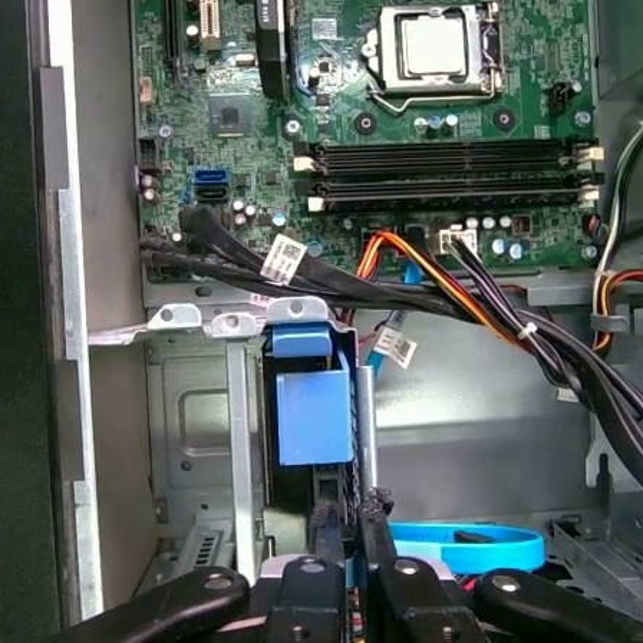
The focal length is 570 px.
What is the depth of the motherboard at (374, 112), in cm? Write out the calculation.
Real size ≈ 24.4 cm
Edge pixels: (137, 112), (592, 112)
Size in the image = 592 - 137 = 455 px
Depth = focal length · real size / size in the image = 570 · 24.4 / 455 = 30.6 cm
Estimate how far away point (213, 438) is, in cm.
31.3
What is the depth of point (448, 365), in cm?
32.2
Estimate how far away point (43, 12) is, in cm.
14.5
